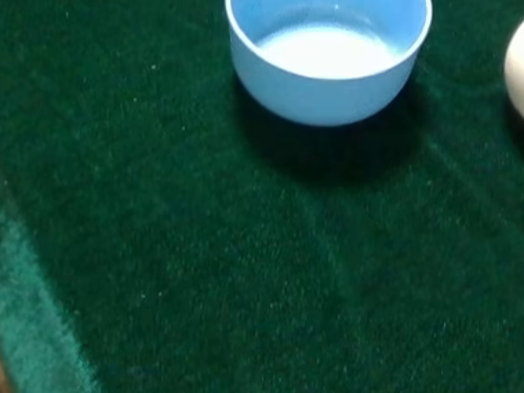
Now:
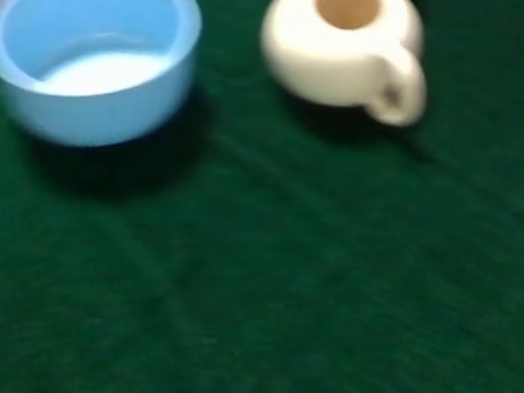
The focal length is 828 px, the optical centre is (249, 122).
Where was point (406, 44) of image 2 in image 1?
out of view
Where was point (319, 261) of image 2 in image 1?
[511, 307]
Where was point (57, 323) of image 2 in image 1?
[237, 296]
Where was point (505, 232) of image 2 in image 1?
out of view
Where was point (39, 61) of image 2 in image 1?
[263, 21]
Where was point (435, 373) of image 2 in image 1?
out of view
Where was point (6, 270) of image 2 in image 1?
[197, 228]
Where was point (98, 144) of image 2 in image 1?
[308, 123]
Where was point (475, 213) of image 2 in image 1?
out of view
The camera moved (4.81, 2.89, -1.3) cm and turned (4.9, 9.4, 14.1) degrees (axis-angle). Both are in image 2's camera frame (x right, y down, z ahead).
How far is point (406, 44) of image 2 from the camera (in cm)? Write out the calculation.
Same point in image 1: out of view, so can't triangulate
Depth by eye ≈ 48.4 cm
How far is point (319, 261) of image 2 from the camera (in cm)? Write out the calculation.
Same point in image 1: (511, 307)
Lens distortion: small
Without the rotation = (511, 307) rotated by (-4.9, -9.4, -14.1) degrees = (417, 321)
Parallax in x = 417 − 319 = 98 px
Pixels from centre = 417 − 249 = 168 px
Depth = (focal length × move right − pixels from centre × move ahead) / parallax = (828 × 4.81 − 168 × (-1.3)) / 98 = (3982.68 − (-218.4)) / 98 = 4201.08 / 98 = 42.9 cm
